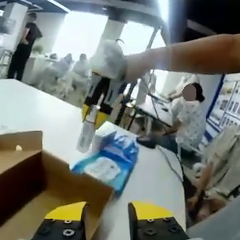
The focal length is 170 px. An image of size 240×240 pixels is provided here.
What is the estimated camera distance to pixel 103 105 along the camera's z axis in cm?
37.9

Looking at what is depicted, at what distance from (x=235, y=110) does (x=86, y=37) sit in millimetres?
4441

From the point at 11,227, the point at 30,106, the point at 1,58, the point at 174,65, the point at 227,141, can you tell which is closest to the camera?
the point at 11,227

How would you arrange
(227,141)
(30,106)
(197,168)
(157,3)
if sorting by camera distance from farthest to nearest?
1. (157,3)
2. (197,168)
3. (227,141)
4. (30,106)

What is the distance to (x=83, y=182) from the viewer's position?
10.49 inches

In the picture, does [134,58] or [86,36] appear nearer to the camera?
[134,58]

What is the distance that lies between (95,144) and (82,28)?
5.145m

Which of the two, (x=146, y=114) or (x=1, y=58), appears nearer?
(x=146, y=114)

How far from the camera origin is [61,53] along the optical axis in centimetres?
451.9

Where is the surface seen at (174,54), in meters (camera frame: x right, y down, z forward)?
(0.125, -0.150, 0.342)

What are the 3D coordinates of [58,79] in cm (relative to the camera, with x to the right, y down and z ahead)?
(-151.2, -102.7, 377.2)

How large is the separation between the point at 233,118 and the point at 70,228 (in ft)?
10.643

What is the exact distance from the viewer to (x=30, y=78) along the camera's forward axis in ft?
11.436

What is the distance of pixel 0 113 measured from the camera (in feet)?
1.631

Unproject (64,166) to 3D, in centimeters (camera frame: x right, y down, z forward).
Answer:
(-9.8, 8.2, 27.1)

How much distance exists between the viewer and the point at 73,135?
57.5 cm

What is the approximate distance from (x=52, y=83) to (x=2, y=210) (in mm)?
4047

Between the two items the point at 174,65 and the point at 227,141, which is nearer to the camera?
the point at 174,65

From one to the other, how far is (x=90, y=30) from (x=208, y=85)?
3.797 metres

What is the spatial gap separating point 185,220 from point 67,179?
0.323 m

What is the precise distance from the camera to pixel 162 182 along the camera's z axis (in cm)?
49.3

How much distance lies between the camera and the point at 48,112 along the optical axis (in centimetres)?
67.3

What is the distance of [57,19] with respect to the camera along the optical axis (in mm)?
4535
